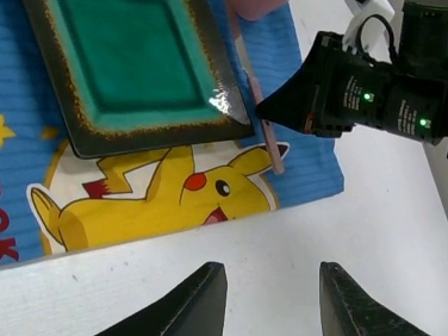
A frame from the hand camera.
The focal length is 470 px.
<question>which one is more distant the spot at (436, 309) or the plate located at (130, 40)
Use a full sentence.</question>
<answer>Depth comparison of the spot at (436, 309) and the plate located at (130, 40): the farther is the spot at (436, 309).</answer>
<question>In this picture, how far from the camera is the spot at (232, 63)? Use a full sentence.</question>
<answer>The z-distance from the camera to the spot at (232, 63) is 562 millimetres.</answer>
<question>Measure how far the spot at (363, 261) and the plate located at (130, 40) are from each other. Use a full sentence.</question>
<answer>The estimated distance from the plate located at (130, 40) to the spot at (363, 261) is 387 millimetres.</answer>
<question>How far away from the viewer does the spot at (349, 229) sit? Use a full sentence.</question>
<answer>The range from the camera to the spot at (349, 229) is 601 millimetres.</answer>
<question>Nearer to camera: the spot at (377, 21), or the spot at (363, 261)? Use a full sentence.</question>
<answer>When the spot at (377, 21) and the spot at (363, 261) are compared by distance to the camera, the closer is the spot at (377, 21).</answer>
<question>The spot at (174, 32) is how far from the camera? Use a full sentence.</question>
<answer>In this image, the depth of the spot at (174, 32) is roughly 505 millimetres.</answer>
